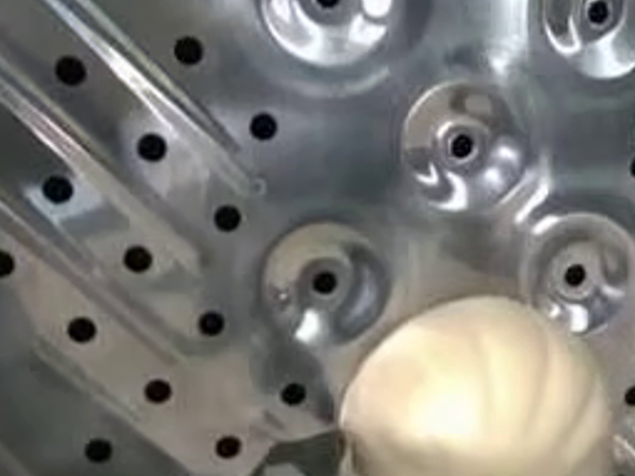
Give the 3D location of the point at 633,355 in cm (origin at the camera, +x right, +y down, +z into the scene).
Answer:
(9.4, 3.5, 23.0)

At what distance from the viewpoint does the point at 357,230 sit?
21.3 cm

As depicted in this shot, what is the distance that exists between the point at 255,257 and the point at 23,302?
54mm

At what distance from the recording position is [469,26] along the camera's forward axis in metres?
0.204

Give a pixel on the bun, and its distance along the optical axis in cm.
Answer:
(496, 474), 21.2 cm

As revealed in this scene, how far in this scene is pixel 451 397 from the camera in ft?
0.713

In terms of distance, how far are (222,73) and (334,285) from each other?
0.200 ft

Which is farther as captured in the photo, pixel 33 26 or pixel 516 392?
pixel 516 392

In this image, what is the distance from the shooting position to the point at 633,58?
211mm

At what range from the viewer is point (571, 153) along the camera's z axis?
0.702ft

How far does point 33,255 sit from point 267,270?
0.054m

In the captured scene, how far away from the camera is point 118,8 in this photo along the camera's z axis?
0.640 feet

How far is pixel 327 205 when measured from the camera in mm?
211

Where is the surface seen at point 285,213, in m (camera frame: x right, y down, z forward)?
(-0.007, -0.006, 0.210)

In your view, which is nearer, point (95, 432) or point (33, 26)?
point (33, 26)

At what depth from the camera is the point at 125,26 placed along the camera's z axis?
0.196 meters

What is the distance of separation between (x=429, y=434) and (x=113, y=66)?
0.395 ft
